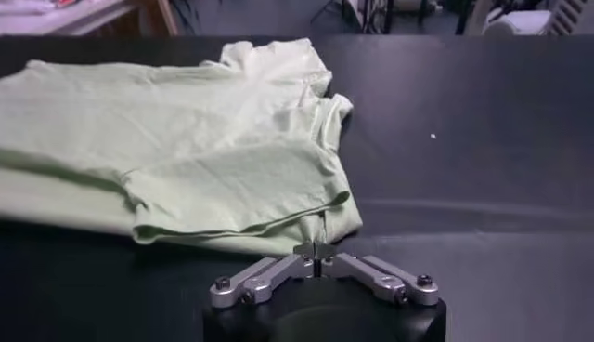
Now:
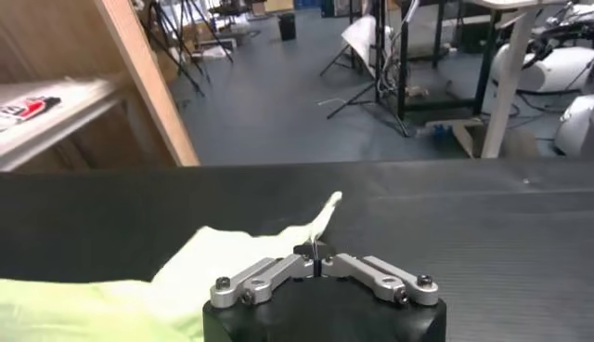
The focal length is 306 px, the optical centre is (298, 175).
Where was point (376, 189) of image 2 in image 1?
[352, 46]
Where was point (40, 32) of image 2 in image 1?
out of view
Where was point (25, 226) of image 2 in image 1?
[109, 60]
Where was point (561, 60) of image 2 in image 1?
[529, 22]
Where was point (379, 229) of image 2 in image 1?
[351, 60]
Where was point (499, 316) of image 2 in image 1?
[408, 87]
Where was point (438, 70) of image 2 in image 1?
[423, 25]
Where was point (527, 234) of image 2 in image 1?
[433, 63]
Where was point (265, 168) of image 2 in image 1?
[278, 36]
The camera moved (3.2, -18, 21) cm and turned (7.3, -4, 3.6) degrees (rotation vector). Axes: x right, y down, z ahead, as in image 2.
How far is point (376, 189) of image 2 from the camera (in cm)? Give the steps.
Same point in image 1: (352, 46)
Lens distortion: small
Corrected for the turn = (352, 46) rotated by (-7.3, 4, -3.6) degrees = (365, 85)
Disparity in y = 85 - 189 = -104 px
Pixels from centre = 85 - 175 = -90 px
Depth = (focal length * move down - pixels from centre * move ahead) / disparity = (306 * (-18) - (-90) * 21) / (-104) = (-5508 - (-1890)) / (-104) = -3618 / (-104) = 34.8 cm
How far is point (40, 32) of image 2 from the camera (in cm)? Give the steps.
Same point in image 1: out of view, so can't triangulate
Depth ≈ 114.2 cm
